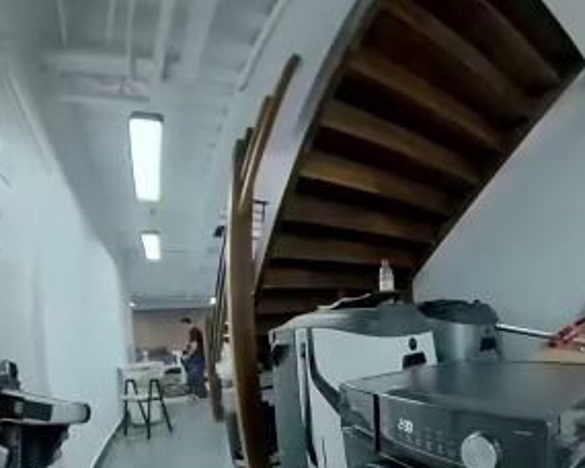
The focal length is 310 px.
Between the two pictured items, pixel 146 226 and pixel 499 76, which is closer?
pixel 499 76

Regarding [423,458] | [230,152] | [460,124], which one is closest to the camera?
[423,458]

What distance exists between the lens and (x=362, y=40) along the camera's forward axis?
1.343m

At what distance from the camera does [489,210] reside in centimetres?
181.4

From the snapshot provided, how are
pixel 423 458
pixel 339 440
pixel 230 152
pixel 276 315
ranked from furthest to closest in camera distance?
1. pixel 230 152
2. pixel 276 315
3. pixel 339 440
4. pixel 423 458

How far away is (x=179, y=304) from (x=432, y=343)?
4.572 meters

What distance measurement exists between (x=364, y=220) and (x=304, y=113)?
0.755 metres

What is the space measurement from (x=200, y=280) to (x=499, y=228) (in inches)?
159.30

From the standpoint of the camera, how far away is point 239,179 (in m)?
2.267

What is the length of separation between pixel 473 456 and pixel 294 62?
5.943 feet

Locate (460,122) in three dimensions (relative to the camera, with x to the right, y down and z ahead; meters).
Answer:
(0.853, -0.666, 1.562)

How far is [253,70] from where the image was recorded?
1743 mm

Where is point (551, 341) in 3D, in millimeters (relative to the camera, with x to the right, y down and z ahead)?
(936, 365, 823)

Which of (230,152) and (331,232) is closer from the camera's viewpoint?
(331,232)

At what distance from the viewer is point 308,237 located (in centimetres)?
201.4

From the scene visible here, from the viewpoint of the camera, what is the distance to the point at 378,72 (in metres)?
1.379

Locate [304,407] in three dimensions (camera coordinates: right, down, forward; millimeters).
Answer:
(8, 659, 1117)

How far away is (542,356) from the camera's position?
2.572 feet

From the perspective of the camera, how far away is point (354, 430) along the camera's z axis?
648mm

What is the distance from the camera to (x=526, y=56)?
1.319m

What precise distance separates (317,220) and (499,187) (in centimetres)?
119.8

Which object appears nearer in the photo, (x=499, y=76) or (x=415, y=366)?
(x=415, y=366)

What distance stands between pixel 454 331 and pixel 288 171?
1.170 m
